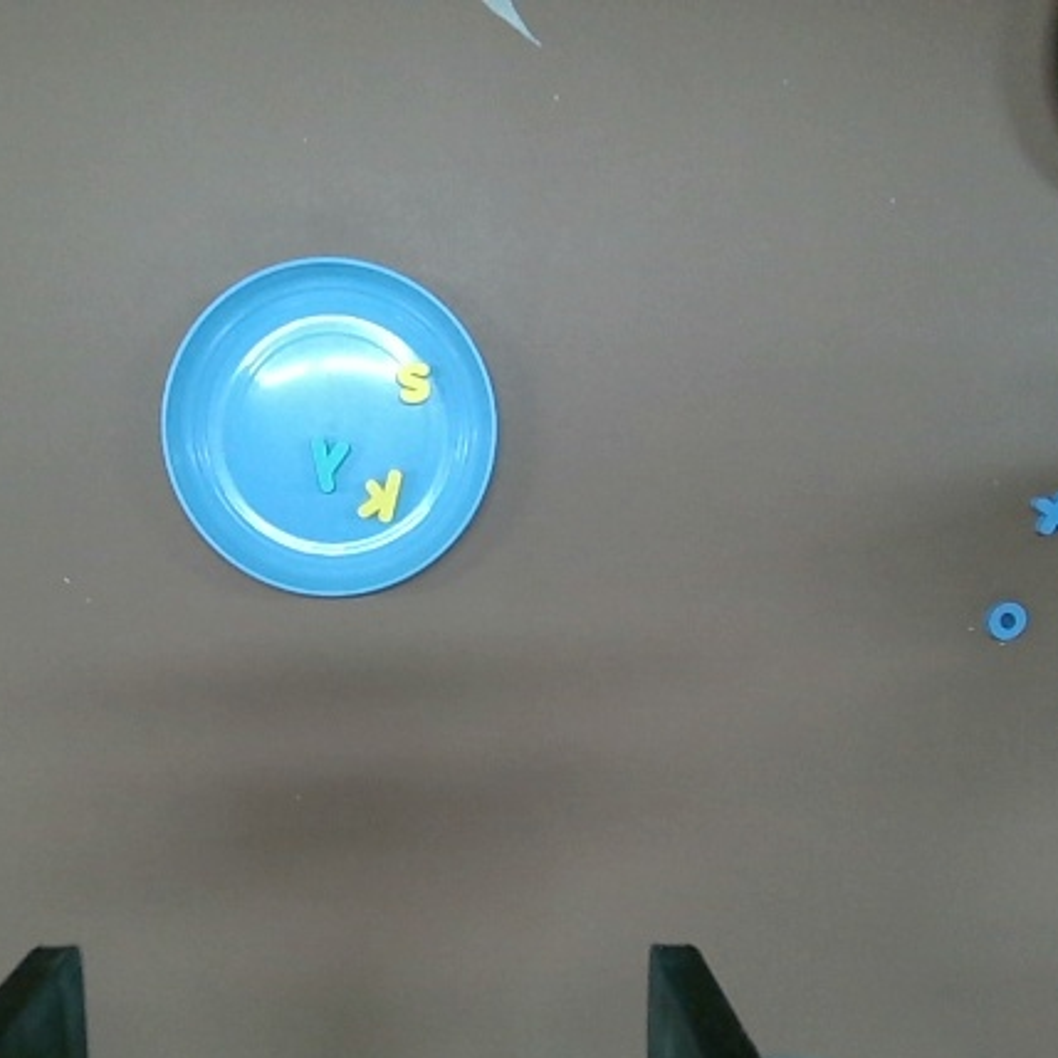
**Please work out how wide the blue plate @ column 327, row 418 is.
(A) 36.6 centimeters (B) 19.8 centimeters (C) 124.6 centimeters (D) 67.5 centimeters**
(B) 19.8 centimeters

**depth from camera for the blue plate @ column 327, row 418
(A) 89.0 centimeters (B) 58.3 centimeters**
(B) 58.3 centimeters

